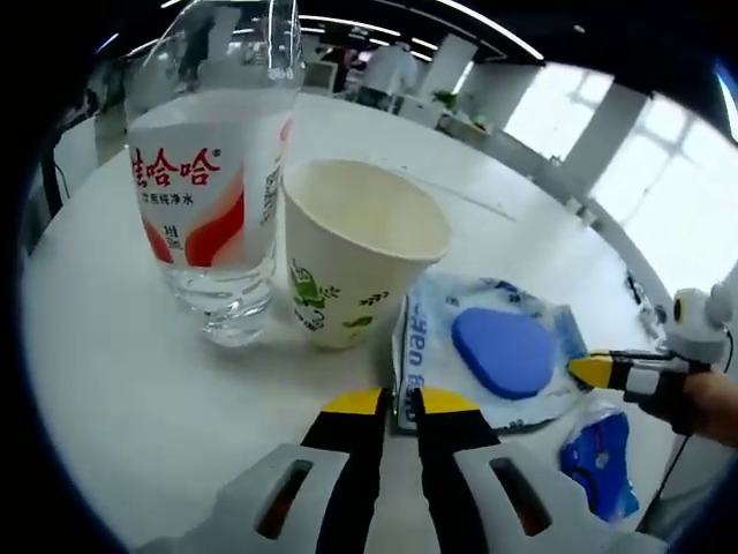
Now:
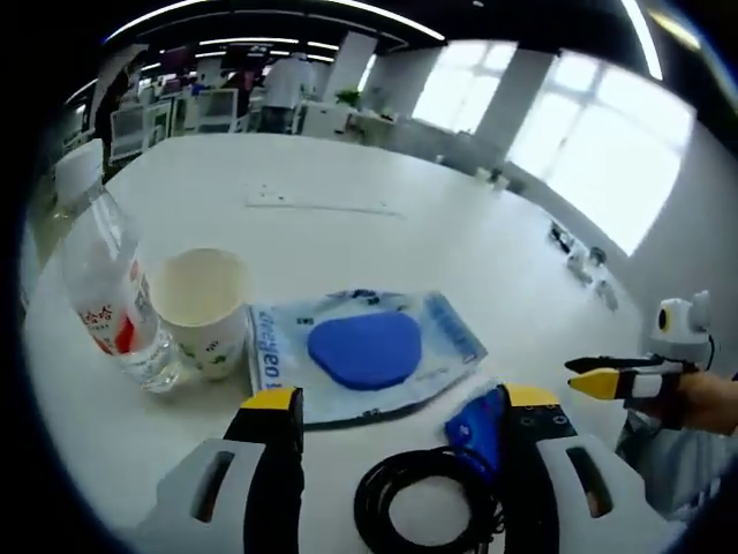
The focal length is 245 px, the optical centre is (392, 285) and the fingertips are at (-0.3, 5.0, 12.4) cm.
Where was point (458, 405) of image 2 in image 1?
[574, 428]
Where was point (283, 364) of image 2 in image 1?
[428, 350]
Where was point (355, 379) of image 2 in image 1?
[501, 383]
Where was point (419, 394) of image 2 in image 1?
[552, 410]
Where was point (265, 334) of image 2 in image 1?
[418, 306]
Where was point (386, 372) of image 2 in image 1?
[526, 381]
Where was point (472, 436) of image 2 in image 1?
[578, 462]
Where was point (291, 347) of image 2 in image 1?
[437, 331]
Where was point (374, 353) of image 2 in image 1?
[517, 357]
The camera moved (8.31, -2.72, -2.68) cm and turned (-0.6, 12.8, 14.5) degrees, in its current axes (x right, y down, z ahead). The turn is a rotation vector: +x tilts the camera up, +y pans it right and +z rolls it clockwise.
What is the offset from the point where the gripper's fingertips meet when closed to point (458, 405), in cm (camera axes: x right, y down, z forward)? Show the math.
Match in image 1: (574, 428)
Lens distortion: too large to triangulate
Depth by eye: about 20.7 cm
Right of the camera: about 6.3 cm
Down from the camera: about 11.4 cm
Offset = (right, down, depth) - fingertips = (6.3, 11.4, 20.7) - (-0.3, 5.0, 12.4) = (6.6, 6.4, 8.3) cm
Between the fingers? no
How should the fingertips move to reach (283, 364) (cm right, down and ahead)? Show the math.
Match in image 1: (428, 350)
Lens distortion: too large to triangulate
Depth by eye: about 17.0 cm
Right of the camera: about -8.5 cm
Down from the camera: about 6.1 cm
Offset = (right, down, depth) - fingertips = (-8.5, 6.1, 17.0) - (-0.3, 5.0, 12.4) = (-8.2, 1.1, 4.6) cm
Between the fingers? no
